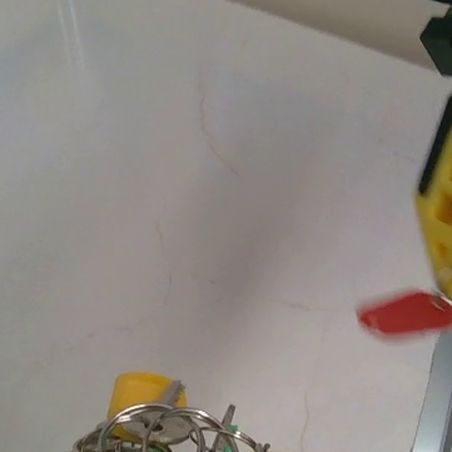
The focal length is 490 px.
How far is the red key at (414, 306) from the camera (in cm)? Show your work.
True size ≈ 1.7 cm
Edge pixels: (412, 290), (418, 335)
Apparent size = sqrt((418 - 412)^2 + (335 - 290)^2) = 45 px
Depth = focal length * true size / apparent size = 490 * 1.7 / 45 = 18.5 cm
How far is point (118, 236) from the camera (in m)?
0.43
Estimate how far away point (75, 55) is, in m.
0.57
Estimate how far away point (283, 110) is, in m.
0.56
